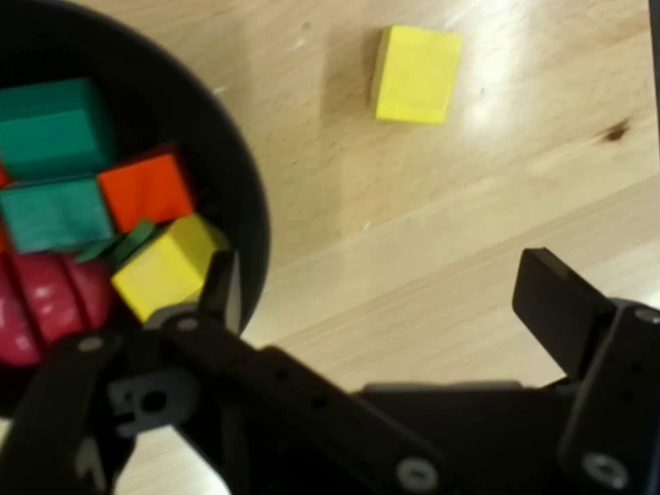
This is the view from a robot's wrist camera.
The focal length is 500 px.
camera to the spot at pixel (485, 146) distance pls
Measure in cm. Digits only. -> 28.1
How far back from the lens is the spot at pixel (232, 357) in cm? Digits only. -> 9.5
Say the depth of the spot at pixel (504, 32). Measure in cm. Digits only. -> 26.0
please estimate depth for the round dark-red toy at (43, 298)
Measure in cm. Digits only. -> 20.4
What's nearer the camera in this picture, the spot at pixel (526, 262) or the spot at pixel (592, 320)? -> spot at pixel (592, 320)
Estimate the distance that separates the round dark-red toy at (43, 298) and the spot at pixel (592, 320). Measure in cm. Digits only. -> 19.9
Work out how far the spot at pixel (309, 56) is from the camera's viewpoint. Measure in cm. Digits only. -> 24.3
